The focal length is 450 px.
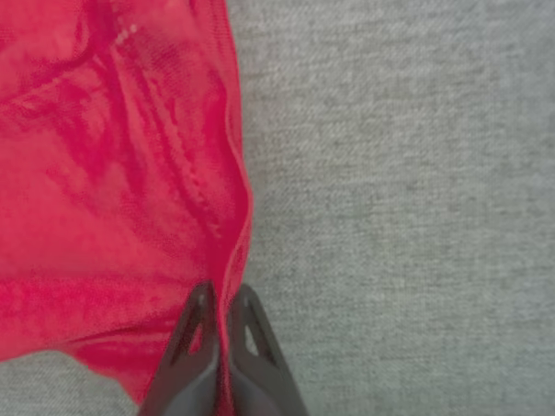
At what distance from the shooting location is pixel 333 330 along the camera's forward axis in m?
0.113

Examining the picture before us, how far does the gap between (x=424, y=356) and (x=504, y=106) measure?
6.0cm

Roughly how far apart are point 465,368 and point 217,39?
96mm

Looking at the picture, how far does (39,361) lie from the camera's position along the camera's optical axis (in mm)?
117

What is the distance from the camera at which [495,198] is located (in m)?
0.107

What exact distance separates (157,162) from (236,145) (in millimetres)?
18

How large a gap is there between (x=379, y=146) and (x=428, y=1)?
1.19 inches

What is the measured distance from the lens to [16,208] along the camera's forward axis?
10.3 centimetres

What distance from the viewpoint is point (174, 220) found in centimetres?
10.3

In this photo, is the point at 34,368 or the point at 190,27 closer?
the point at 190,27

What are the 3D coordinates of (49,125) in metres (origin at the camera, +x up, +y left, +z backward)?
(0.020, 0.053, -0.100)

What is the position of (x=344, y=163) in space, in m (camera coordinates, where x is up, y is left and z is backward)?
(0.010, -0.014, -0.105)

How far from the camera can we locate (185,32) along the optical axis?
9.6 centimetres

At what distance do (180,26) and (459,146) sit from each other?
64 millimetres

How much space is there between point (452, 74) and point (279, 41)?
0.037 m

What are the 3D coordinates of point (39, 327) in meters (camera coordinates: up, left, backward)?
(-0.030, 0.060, -0.105)

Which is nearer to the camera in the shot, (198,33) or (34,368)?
(198,33)

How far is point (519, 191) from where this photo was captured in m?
0.107

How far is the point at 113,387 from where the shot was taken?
119mm

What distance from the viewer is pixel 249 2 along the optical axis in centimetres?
10.1
